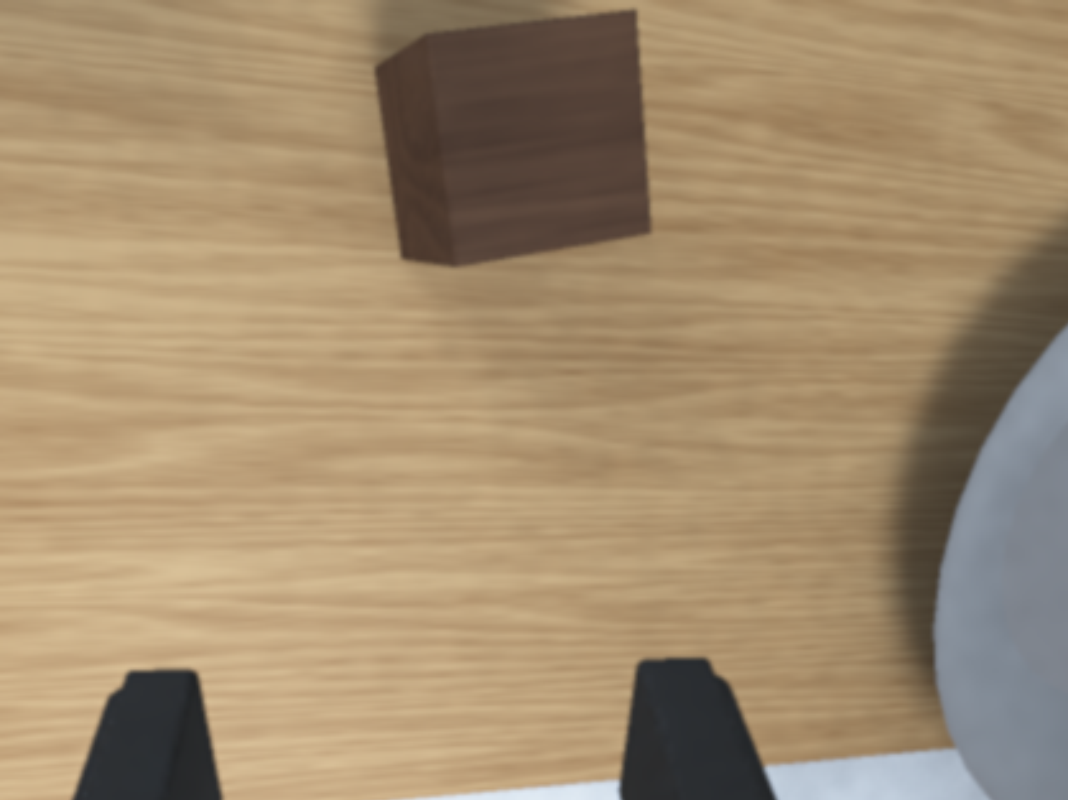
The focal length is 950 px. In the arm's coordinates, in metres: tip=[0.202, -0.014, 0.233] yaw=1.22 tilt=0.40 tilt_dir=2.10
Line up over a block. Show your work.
Block: pixel (516, 138)
Where the gripper would land: (269, 459)
Error right in the picture ≈ 0.048 m
Error up in the picture ≈ 0.071 m
Picture right, in the arm's axes = (cos(yaw), sin(yaw)) = (cos(1.22), sin(1.22)) = (0.344, 0.939)
Picture up, in the arm's axes = (-sin(yaw), cos(yaw)) = (-0.939, 0.344)
Move = error right × picture right + error up × picture up = 0.048 × (0.344, 0.939) + 0.071 × (-0.939, 0.344) = (-0.050, 0.069) m
New position = tip + move = (0.202, -0.014) + (-0.050, 0.069) = (0.152, 0.055) m
Length of the move = √((-0.050)² + 0.069²) = 0.085 m
Lined up to begin with (within 0.02 m)? 0.085 ≥ 0.02, so no
